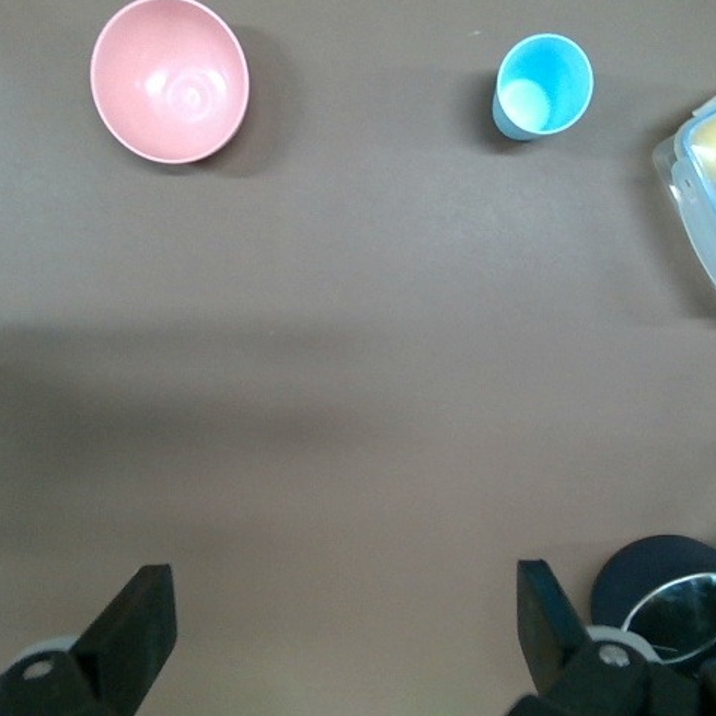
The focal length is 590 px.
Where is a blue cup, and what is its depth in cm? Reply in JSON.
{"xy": [544, 76], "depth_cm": 51.8}
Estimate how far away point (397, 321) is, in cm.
57.7
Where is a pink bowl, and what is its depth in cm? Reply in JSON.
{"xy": [169, 71], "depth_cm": 52.4}
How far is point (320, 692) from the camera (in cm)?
65.1
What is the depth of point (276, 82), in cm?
54.0
